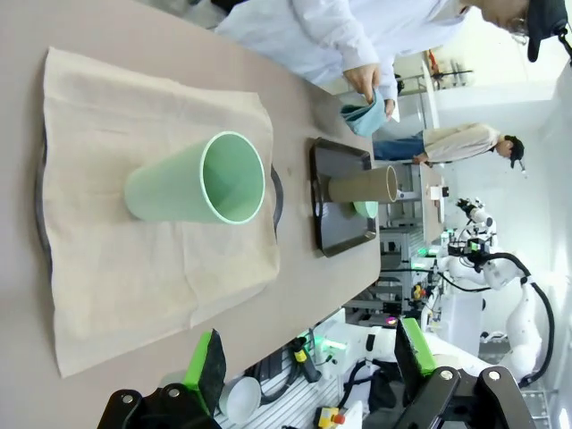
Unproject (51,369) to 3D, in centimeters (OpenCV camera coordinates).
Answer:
(-25.7, 16.4, 26.2)

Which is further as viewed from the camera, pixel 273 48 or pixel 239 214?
pixel 273 48

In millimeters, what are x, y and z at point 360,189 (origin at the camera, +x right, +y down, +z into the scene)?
(176, -72, 753)

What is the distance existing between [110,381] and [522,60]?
5.241 m

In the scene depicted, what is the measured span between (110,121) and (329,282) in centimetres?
62.9

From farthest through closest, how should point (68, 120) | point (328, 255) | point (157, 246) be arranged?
point (328, 255), point (157, 246), point (68, 120)

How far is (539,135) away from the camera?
379.7cm

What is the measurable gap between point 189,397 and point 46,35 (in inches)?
15.61

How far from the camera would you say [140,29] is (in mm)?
365

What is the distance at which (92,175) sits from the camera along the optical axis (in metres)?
0.318

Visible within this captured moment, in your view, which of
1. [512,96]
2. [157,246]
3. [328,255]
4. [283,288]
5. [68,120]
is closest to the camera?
[68,120]

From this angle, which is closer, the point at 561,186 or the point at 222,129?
the point at 222,129

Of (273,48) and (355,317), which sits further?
(355,317)

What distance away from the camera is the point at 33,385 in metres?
0.238

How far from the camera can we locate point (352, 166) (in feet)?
3.122

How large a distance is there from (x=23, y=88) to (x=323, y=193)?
64.8cm

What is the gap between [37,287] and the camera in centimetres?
26.2

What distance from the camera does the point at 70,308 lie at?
0.912 feet

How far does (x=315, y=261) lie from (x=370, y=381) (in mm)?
1984

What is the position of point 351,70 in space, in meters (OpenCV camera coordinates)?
(0.139, -0.317, 0.630)

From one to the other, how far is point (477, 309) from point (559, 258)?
2421 mm

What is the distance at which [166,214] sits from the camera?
0.313 m

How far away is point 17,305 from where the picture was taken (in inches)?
9.45
